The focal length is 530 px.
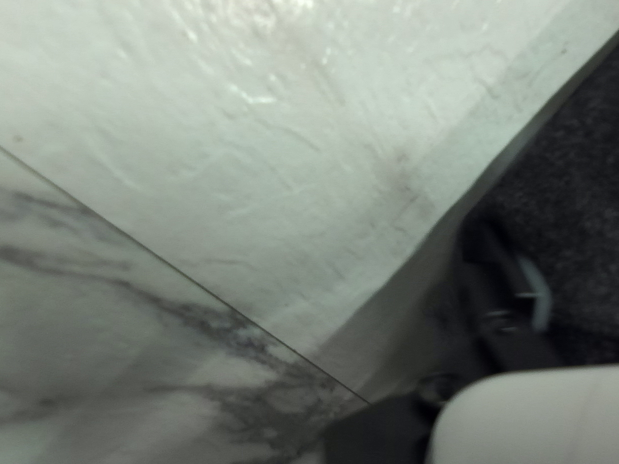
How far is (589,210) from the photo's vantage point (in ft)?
0.425

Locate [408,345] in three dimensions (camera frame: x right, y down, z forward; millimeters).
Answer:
(36, 41, 183)

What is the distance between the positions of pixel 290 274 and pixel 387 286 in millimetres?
39

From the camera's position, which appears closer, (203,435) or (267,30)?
(267,30)

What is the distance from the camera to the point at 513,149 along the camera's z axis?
0.157m

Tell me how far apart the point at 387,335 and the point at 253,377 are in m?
0.050

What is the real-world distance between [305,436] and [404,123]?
0.359ft

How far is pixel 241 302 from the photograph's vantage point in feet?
0.421

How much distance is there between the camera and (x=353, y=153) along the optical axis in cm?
12.4

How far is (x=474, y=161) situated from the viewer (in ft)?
0.492

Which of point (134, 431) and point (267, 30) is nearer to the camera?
point (267, 30)

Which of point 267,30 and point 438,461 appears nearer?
point 438,461

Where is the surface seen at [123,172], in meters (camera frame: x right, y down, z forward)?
(-0.032, -0.010, 0.097)

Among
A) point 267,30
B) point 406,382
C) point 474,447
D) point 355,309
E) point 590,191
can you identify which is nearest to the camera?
point 474,447

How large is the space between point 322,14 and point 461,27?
3.9cm

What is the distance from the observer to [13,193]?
0.292ft

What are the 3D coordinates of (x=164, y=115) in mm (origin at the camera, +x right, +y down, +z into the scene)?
(-25, -20, 96)

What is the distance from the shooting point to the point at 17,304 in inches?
3.89

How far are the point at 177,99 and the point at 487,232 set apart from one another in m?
0.091

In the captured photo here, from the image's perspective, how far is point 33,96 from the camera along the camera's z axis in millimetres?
84

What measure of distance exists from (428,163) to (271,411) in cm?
8.6

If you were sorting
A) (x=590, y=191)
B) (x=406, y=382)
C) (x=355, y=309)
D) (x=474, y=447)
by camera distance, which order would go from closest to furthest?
(x=474, y=447), (x=590, y=191), (x=355, y=309), (x=406, y=382)

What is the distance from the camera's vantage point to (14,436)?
0.371 ft
